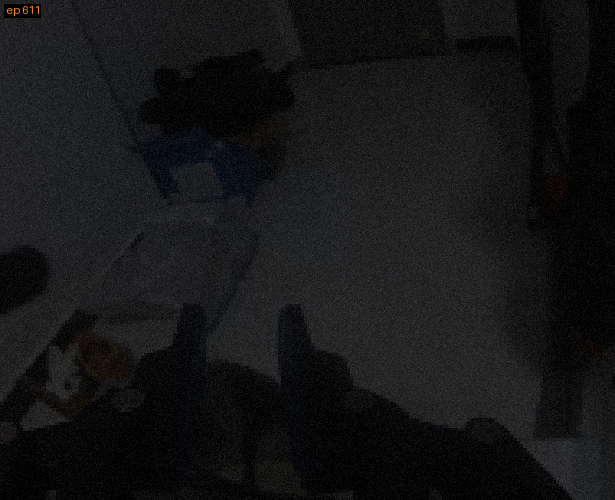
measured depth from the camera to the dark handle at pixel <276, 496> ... 142 mm
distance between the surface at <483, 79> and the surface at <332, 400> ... 1977 mm
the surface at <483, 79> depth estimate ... 1709 mm
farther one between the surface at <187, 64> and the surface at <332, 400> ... The surface at <187, 64>
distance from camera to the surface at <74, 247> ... 1043 mm
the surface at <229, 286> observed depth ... 1040 mm
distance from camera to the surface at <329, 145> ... 1576 mm
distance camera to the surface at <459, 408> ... 703 mm
